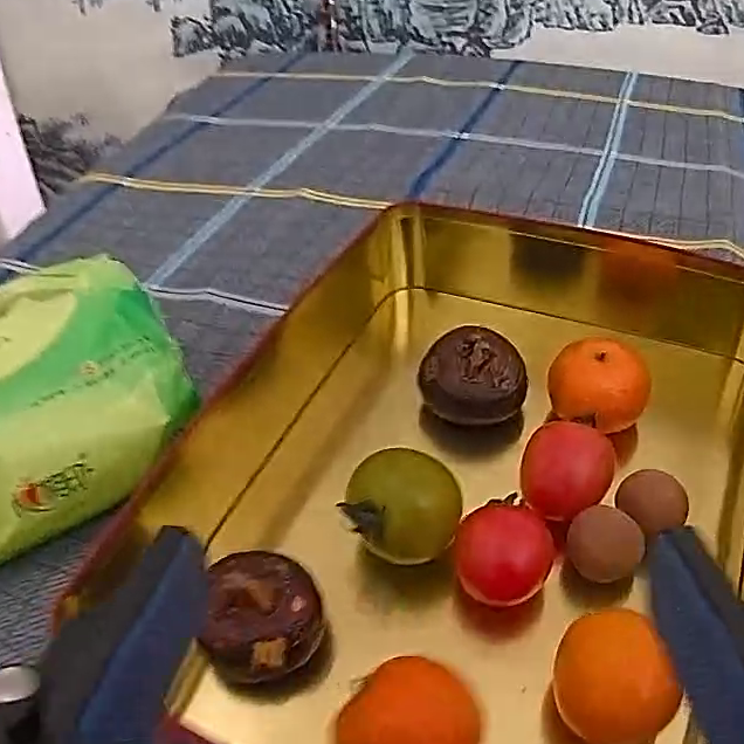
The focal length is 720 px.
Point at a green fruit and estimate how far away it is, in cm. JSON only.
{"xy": [404, 504], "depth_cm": 21.4}
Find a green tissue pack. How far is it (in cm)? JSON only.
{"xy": [25, 417], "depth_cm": 21.6}
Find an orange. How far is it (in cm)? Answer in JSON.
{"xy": [406, 729], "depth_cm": 15.4}
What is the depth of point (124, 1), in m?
0.74
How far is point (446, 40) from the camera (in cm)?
72.9
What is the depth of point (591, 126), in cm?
50.2
